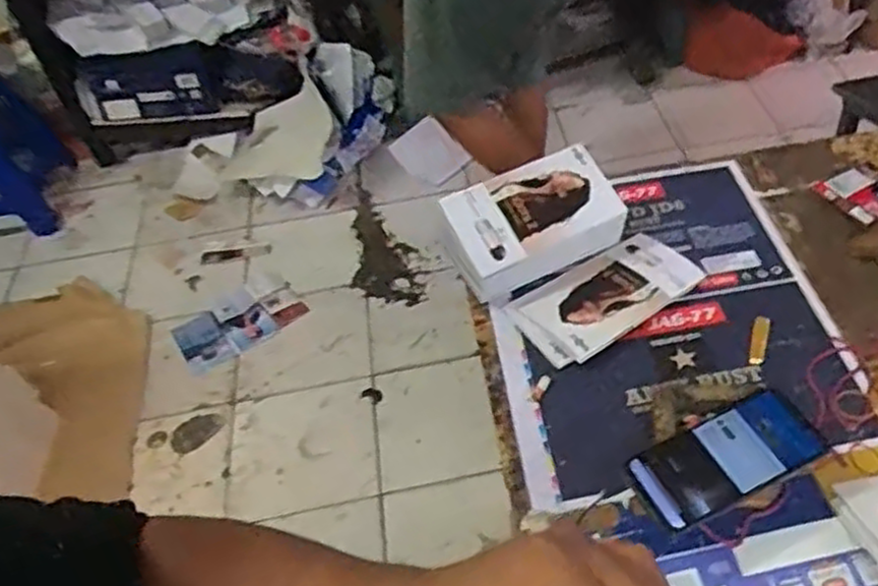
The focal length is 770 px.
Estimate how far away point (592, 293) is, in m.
0.79
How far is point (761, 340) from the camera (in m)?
0.76
